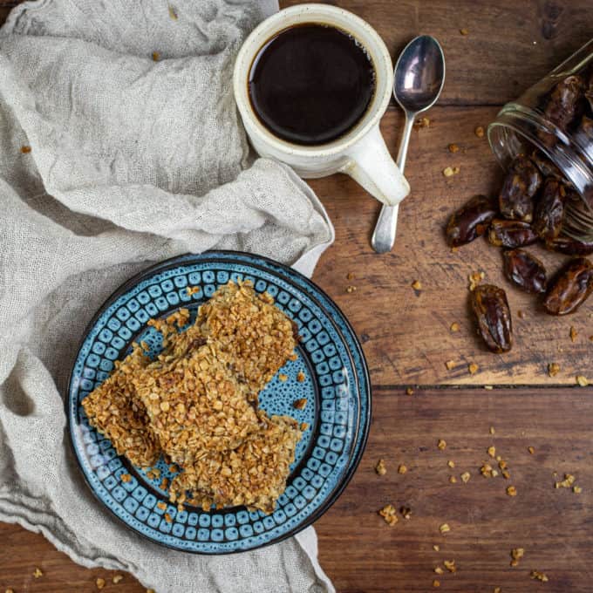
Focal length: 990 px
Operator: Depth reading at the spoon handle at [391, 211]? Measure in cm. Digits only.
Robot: 63.1
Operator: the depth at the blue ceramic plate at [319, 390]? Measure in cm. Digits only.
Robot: 60.6
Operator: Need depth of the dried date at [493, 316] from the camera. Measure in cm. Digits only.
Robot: 62.9
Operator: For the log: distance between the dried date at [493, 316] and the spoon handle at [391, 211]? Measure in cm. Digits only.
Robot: 9.3
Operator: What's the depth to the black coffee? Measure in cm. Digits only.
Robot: 58.7
